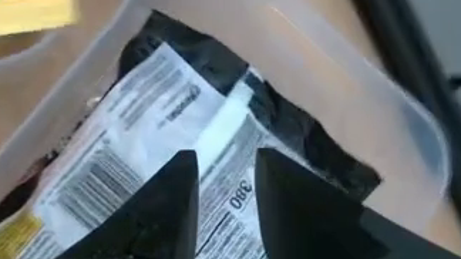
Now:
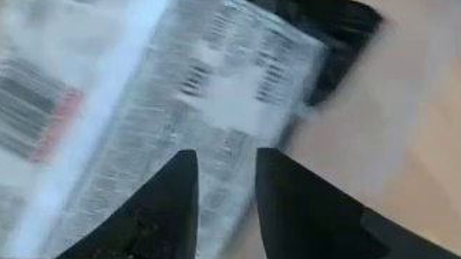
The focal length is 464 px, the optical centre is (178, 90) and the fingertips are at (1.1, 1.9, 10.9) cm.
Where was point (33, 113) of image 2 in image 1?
[110, 194]
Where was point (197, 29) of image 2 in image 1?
[247, 157]
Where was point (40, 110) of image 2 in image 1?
[117, 193]
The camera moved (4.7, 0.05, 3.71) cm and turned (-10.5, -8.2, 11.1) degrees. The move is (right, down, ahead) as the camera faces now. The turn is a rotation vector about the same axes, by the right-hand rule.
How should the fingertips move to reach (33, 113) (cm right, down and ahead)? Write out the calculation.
Same point in image 1: (110, 194)
Lens distortion: small
Without the rotation = (110, 194) rotated by (10.5, 8.2, -11.1) degrees = (190, 112)
Disparity in x = 190 - 33 = 157 px
Pixels from centre = 190 - 178 = 12 px
Depth = (focal length * move right - pixels from centre * move ahead) / disparity = (464 * 4.7 - 12 * 3.71) / 157 = (2180.8 - 44.52) / 157 = 2136.28 / 157 = 13.6 cm
Right of the camera = (x - centre x) * depth / focal length = (33 - 178) * 13.6 / 464 = -4.2 cm
Down from the camera = (y - centre y) * depth / focal length = (113 - 90) * 13.6 / 464 = 0.7 cm
From the fingertips = (right, down, depth) - fingertips = (-4.2, 0.7, 13.6) - (1.1, 1.9, 10.9) = (-5.3, -1.2, 2.7) cm
Between the fingers? no
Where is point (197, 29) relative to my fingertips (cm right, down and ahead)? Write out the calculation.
Same point in image 1: (247, 157)
Lens distortion: small
Without the rotation = (247, 157) rotated by (10.5, 8.2, -11.1) degrees = (320, 51)
Disparity in x = 320 - 197 = 123 px
Pixels from centre = 320 - 178 = 142 px
Depth = (focal length * move right - pixels from centre * move ahead) / disparity = (464 * 4.7 - 142 * 3.71) / 123 = (2180.8 - 526.82) / 123 = 1653.98 / 123 = 13.4 cm
Right of the camera = (x - centre x) * depth / focal length = (197 - 178) * 13.4 / 464 = 0.5 cm
Down from the camera = (y - centre y) * depth / focal length = (29 - 90) * 13.4 / 464 = -1.8 cm
From the fingertips = (right, down, depth) - fingertips = (0.5, -1.8, 13.4) - (1.1, 1.9, 10.9) = (-0.6, -3.7, 2.5) cm
Between the fingers? no
